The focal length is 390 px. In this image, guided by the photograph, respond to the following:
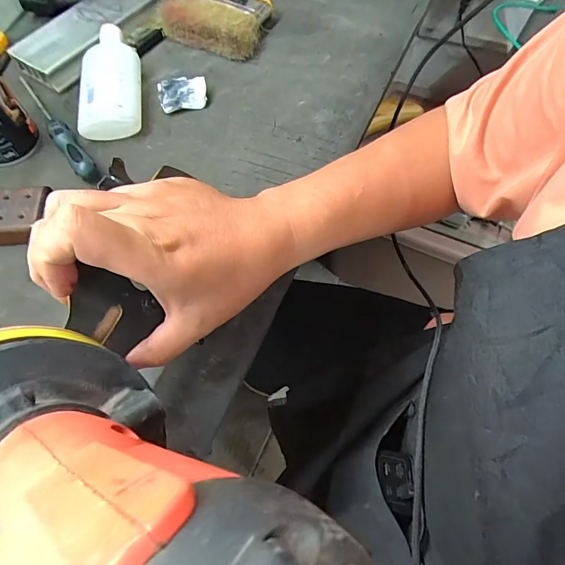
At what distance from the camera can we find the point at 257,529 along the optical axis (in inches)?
2.58

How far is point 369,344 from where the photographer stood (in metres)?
0.472

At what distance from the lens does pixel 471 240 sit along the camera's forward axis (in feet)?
2.484

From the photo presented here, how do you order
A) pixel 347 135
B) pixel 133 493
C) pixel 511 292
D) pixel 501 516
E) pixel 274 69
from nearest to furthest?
pixel 133 493 < pixel 501 516 < pixel 511 292 < pixel 347 135 < pixel 274 69

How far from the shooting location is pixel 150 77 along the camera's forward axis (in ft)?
1.493

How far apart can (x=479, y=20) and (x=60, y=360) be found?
927mm

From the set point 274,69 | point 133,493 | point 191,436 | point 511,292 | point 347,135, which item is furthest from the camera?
point 274,69

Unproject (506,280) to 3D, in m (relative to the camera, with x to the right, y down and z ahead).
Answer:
(0.124, -0.001, 0.215)

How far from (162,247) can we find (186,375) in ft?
0.382

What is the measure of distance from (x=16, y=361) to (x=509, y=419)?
232 millimetres

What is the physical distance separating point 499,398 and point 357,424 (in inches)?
9.87

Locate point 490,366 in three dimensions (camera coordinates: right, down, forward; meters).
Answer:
(0.113, 0.046, 0.211)

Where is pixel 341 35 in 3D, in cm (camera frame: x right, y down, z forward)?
(7.2, -30.0, 47.1)

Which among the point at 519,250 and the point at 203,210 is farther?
the point at 203,210

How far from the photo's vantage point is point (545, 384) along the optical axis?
0.194 metres

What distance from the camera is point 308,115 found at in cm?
41.1

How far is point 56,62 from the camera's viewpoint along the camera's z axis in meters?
0.442

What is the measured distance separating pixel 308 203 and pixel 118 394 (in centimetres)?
17.8

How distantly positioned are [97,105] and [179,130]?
0.083 meters

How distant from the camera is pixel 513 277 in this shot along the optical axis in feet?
0.698

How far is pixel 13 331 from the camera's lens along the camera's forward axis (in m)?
0.195

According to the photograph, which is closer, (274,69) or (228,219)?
(228,219)

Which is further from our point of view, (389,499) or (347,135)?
(347,135)
